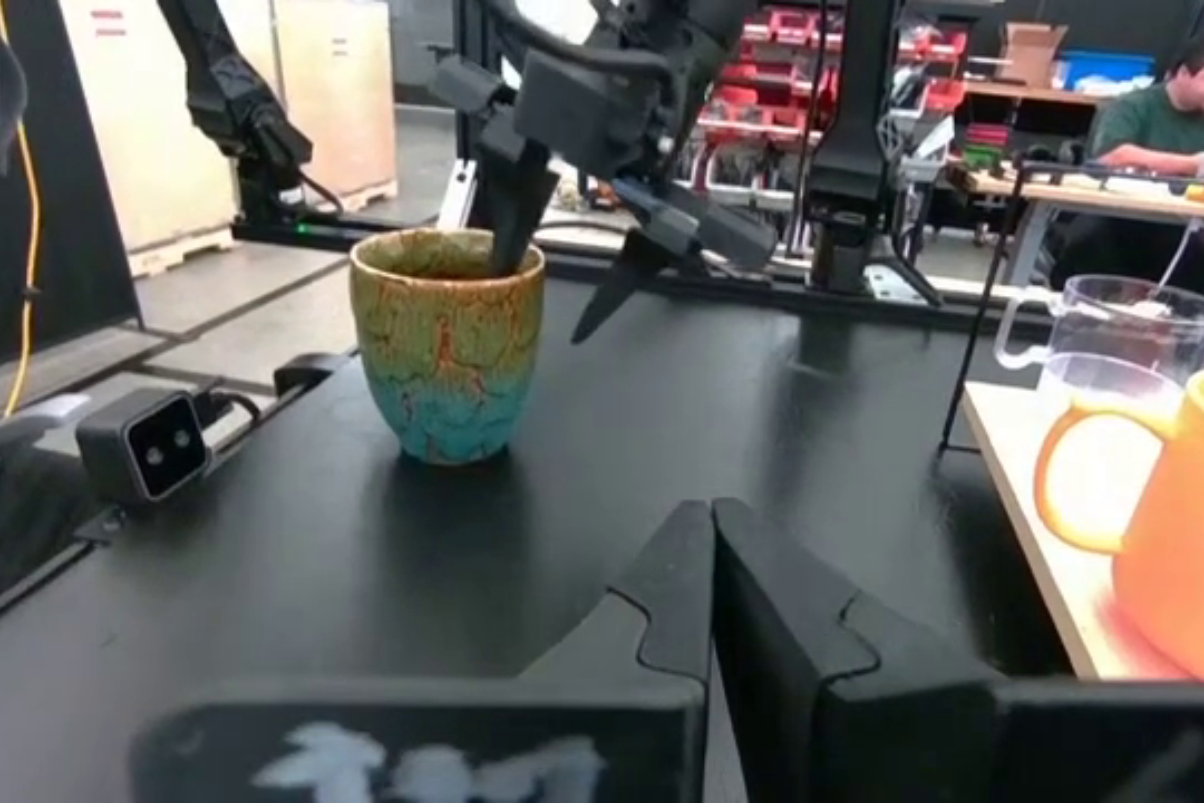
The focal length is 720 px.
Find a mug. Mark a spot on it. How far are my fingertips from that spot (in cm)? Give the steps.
Where the fingertips would meet: at (708, 527), depth ≈ 10.9 cm
Mug: at (447, 322), depth ≈ 35.2 cm
Ahead = object depth - fingertip depth = 35.2 - 10.9 = 24.3 cm
Right of the fingertips ≈ -10.4 cm
Down from the fingertips ≈ -5.8 cm
Total distance = sqrt(ahead^2 + right^2 + down^2) = sqrt(24.3^2 + (-10.4)^2 + (-5.8)^2) = 27.1 cm
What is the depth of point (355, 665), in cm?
27.9
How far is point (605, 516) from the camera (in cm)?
37.6
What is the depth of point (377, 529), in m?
0.350
